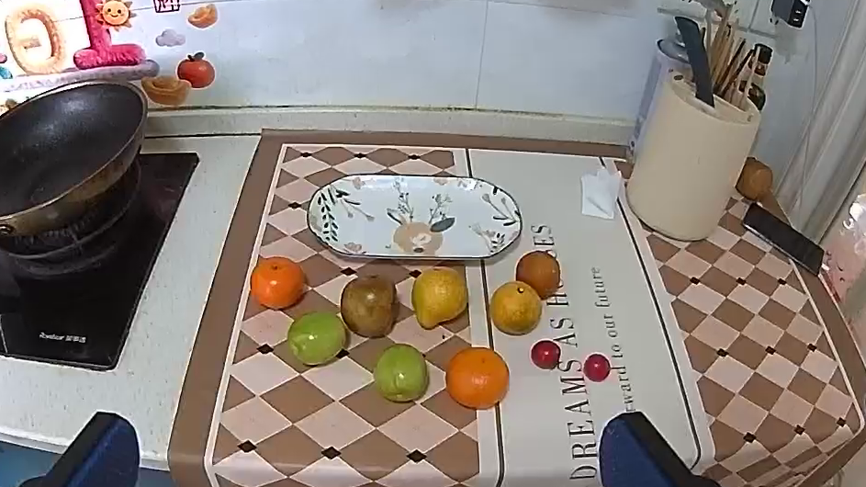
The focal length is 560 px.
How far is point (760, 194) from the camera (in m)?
0.78
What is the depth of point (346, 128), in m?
0.90
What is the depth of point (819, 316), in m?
0.62
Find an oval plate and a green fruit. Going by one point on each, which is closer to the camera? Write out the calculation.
Oval plate: at (395, 217), depth ≈ 74.7 cm
Green fruit: at (399, 374), depth ≈ 54.4 cm
Depths: 54.4 < 74.7
Closer: green fruit
